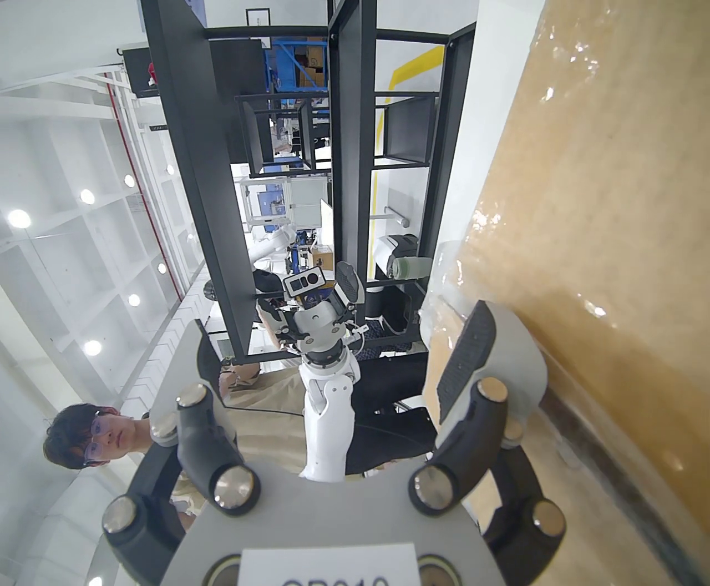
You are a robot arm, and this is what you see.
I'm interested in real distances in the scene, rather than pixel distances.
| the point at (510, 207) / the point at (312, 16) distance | 139.0 in |
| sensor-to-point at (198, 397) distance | 3.0 in |
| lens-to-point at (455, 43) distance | 24.4 in |
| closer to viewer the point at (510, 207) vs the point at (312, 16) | the point at (510, 207) |
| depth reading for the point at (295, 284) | 16.4 in |
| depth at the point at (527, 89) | 3.5 in |
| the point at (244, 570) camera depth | 1.7 in |
